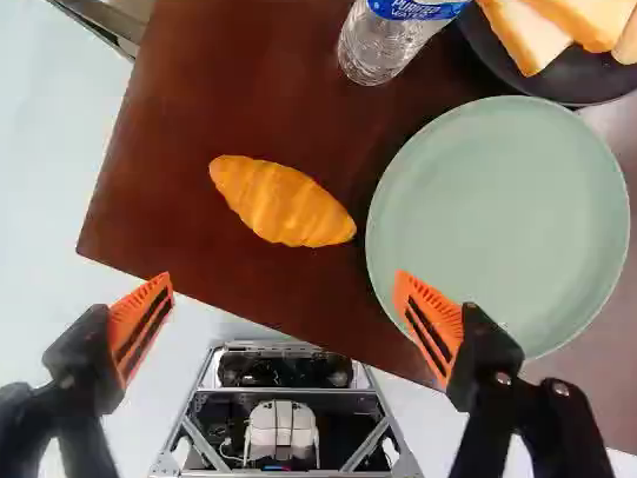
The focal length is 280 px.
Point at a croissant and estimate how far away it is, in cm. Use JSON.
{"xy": [283, 204], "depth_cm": 23.7}
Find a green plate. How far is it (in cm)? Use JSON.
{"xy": [496, 221], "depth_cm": 27.8}
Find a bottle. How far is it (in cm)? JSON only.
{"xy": [396, 21], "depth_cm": 17.2}
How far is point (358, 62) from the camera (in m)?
0.239
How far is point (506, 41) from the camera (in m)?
0.256
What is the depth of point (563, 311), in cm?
27.8
